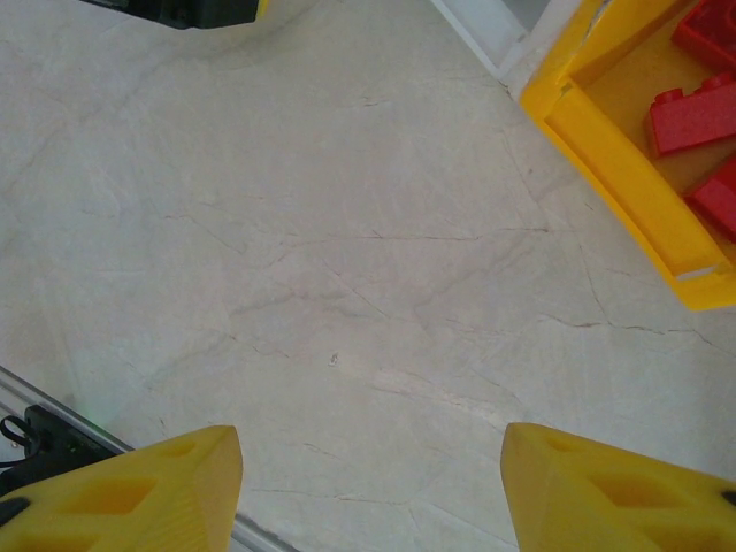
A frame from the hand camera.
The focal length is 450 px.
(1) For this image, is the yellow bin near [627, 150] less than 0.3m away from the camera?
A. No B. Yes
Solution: B. Yes
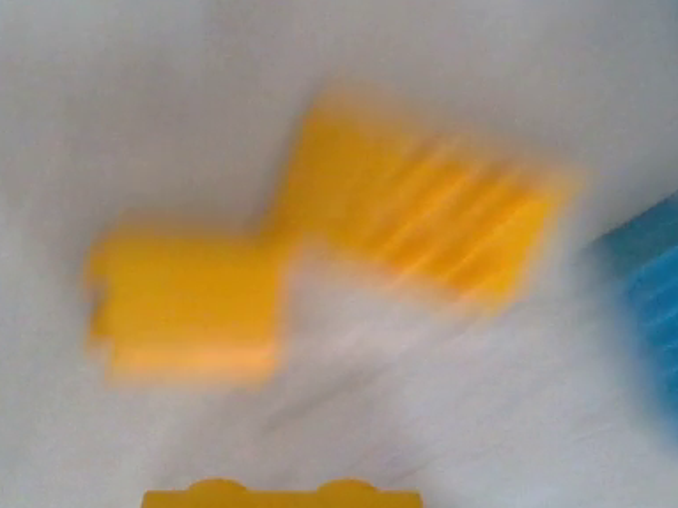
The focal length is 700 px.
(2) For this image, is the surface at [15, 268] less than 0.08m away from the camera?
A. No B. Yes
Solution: A. No
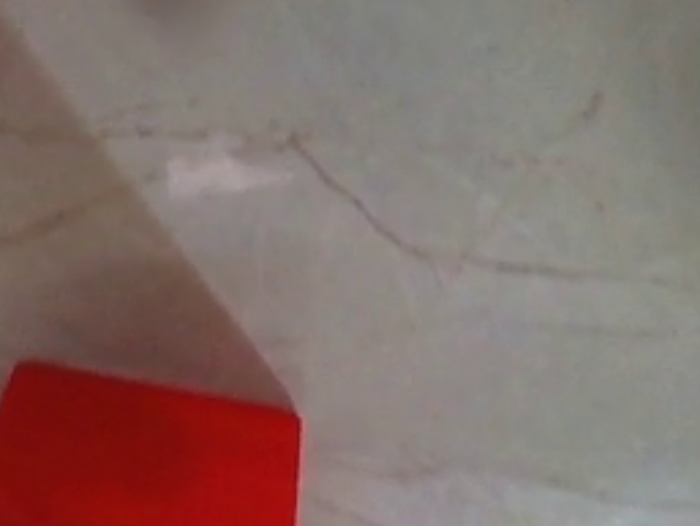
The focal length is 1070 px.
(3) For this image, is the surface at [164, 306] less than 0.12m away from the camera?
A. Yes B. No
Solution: A. Yes
